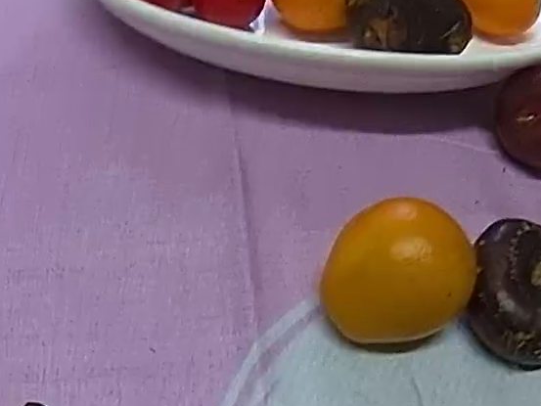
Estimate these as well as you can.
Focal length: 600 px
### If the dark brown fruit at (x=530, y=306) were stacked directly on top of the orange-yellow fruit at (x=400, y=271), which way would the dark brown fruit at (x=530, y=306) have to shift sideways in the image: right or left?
Left.

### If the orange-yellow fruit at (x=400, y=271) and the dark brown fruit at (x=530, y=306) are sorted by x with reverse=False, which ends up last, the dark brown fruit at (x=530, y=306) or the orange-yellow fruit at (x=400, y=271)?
The dark brown fruit.

